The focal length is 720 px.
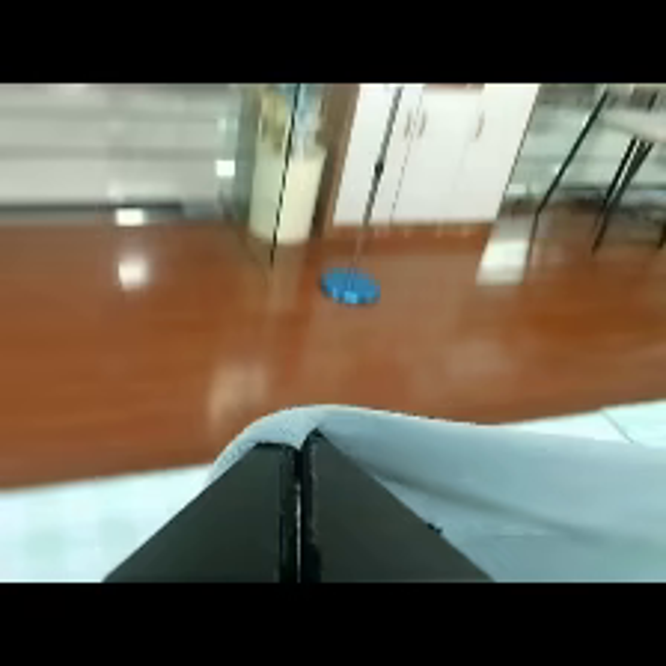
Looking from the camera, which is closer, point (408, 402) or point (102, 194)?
point (408, 402)

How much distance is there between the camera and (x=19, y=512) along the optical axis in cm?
82.7

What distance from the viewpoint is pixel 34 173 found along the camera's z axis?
186.4 cm

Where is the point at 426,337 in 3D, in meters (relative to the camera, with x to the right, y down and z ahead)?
(0.282, -0.017, 1.736)

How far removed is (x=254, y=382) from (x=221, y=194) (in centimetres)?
90.8

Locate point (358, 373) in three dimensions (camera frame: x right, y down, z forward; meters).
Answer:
(0.103, 0.062, 1.541)

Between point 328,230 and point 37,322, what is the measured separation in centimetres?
97.2

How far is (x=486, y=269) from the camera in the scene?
2.135 metres

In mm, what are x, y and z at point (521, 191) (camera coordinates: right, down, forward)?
(769, -557, 2600)

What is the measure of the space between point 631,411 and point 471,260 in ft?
3.387

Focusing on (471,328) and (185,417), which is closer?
(185,417)

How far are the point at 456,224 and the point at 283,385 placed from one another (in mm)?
1204

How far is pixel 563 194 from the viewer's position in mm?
2694

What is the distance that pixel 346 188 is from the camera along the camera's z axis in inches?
82.66

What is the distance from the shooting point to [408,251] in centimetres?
214.1

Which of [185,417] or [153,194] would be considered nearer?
[185,417]

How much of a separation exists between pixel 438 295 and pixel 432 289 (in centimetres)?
3.3

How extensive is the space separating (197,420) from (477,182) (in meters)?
1.483

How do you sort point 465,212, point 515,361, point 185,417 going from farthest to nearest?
point 465,212
point 515,361
point 185,417

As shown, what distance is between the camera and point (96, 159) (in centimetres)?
192.5

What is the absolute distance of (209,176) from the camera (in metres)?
2.107

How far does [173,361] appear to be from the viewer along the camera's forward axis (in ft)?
4.702

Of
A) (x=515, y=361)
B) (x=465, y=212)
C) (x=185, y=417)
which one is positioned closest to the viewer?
(x=185, y=417)
